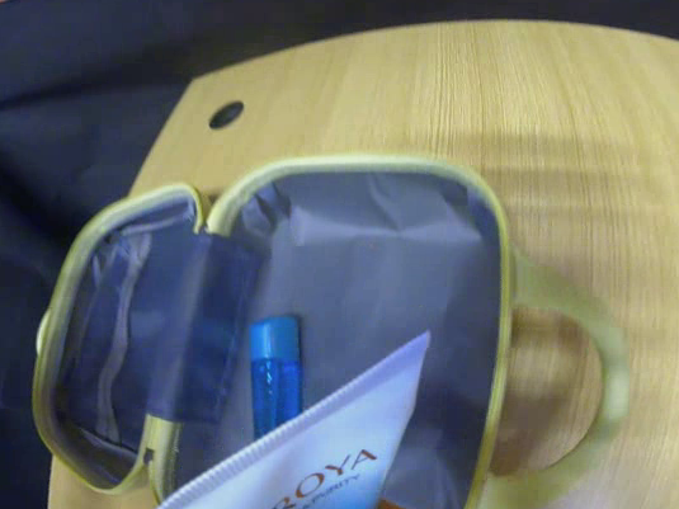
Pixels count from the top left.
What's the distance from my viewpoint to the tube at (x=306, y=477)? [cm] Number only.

8.4

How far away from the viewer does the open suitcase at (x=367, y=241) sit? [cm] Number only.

32.6

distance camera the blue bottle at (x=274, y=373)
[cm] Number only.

29.1

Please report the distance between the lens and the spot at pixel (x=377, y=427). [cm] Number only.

9.3

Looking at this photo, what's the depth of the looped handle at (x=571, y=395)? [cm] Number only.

22.4

